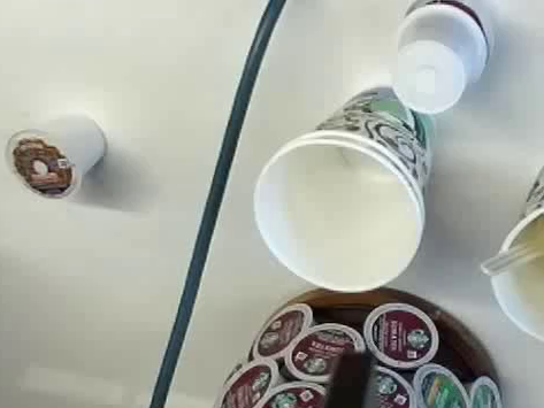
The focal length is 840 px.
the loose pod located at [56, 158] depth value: 56.5cm.
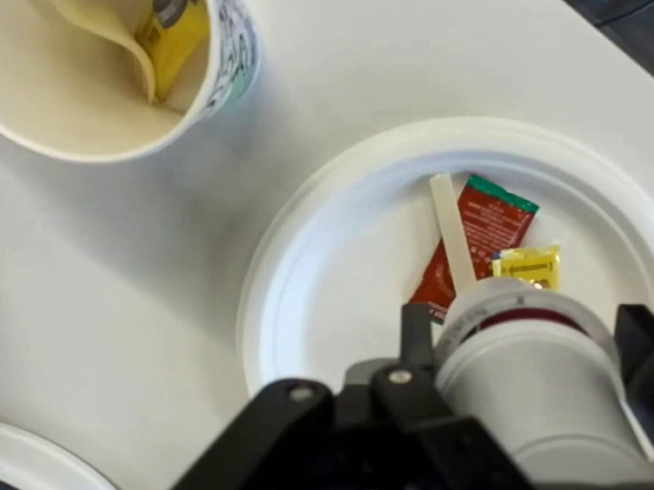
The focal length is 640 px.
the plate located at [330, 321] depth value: 32.7cm.
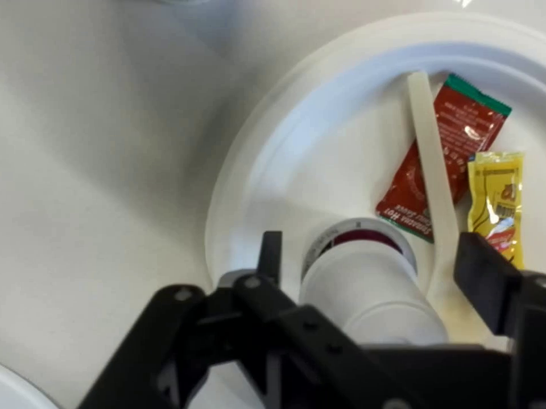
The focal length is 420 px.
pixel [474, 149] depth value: 20.1cm.
